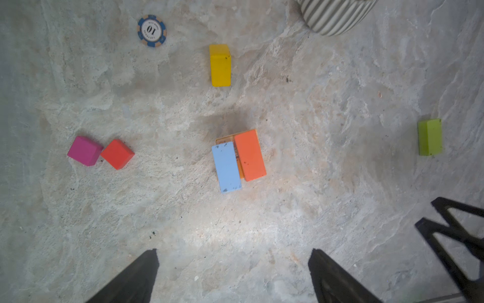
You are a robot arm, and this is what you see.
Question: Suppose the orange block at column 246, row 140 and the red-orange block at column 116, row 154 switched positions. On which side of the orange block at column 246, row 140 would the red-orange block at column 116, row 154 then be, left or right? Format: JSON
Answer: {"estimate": "right"}

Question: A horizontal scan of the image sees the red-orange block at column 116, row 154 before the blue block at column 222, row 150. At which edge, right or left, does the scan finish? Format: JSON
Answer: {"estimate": "right"}

